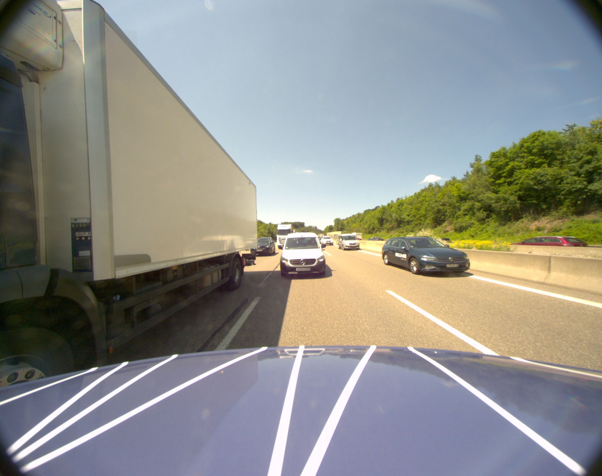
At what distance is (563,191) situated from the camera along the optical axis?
29398 mm

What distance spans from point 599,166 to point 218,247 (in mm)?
45143

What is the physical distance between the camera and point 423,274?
28.1 feet

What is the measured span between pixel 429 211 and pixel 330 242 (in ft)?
131

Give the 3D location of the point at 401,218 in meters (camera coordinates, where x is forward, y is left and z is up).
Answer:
(75.67, -35.72, 7.92)

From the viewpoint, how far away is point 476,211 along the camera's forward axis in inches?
1723

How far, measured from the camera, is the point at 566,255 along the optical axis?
7.27 metres

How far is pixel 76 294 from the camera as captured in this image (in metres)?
2.05

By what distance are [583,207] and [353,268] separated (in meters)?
38.8

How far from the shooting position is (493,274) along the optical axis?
748 centimetres

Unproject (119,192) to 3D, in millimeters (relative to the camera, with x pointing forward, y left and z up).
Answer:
(2344, 2024, 527)

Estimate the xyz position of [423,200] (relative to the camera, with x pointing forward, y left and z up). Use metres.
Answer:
(69.03, -39.50, 13.03)

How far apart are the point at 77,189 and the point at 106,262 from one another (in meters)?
0.74

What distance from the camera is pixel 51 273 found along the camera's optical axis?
2.03 metres

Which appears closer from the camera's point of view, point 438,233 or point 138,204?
point 138,204

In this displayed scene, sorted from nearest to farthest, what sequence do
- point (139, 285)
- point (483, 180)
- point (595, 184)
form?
1. point (139, 285)
2. point (595, 184)
3. point (483, 180)

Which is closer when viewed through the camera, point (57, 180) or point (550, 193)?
point (57, 180)

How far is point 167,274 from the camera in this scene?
3.17 meters

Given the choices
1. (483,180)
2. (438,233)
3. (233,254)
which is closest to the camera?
(233,254)

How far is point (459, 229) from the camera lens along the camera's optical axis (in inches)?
1815

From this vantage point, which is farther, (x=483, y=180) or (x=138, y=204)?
(x=483, y=180)

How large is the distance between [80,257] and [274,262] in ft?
41.3

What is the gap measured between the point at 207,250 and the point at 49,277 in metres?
2.45
